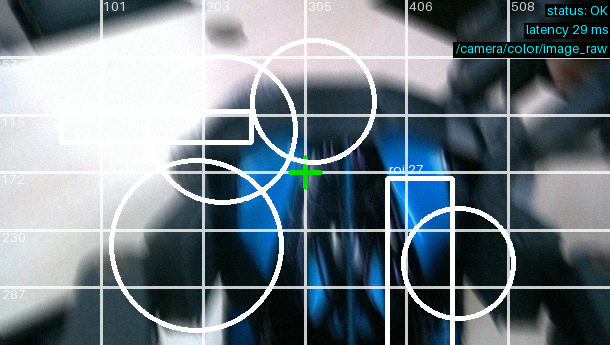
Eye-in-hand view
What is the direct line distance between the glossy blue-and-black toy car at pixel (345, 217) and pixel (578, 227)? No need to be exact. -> 31 cm
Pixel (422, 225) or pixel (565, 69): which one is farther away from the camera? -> pixel (565, 69)
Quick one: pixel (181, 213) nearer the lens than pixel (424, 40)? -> yes
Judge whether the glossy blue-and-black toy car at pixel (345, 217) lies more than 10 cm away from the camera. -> no
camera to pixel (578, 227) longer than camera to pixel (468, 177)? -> yes
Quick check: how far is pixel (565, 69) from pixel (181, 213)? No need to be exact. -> 17 cm
